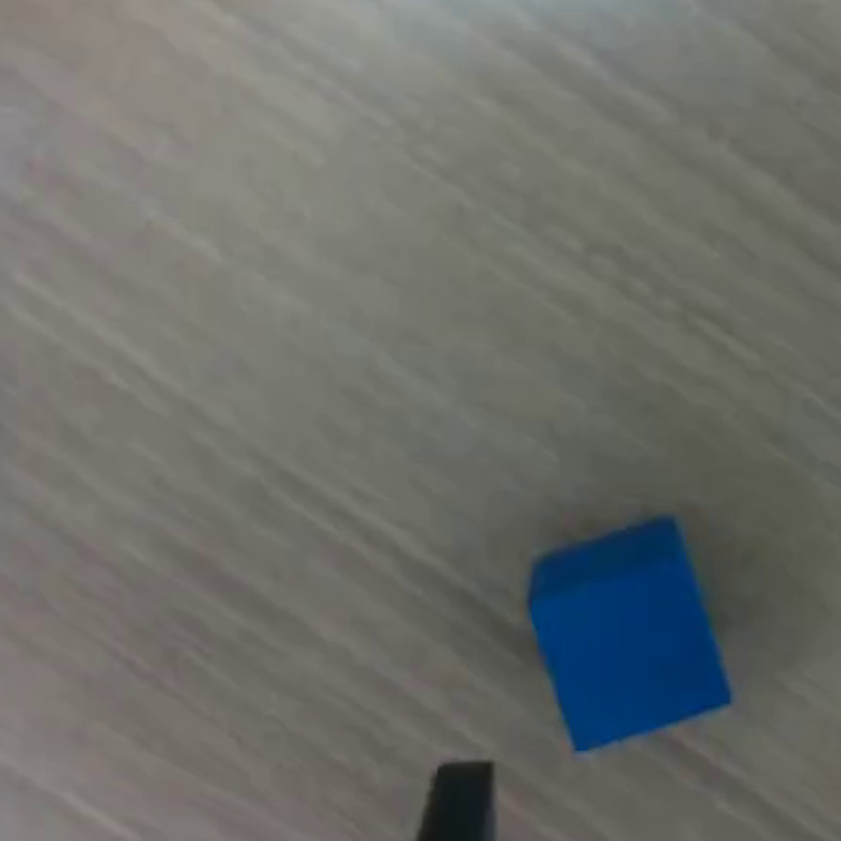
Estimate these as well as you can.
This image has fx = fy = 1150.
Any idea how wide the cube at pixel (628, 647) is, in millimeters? About 25 mm.
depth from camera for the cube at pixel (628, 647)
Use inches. About 6.9 in.
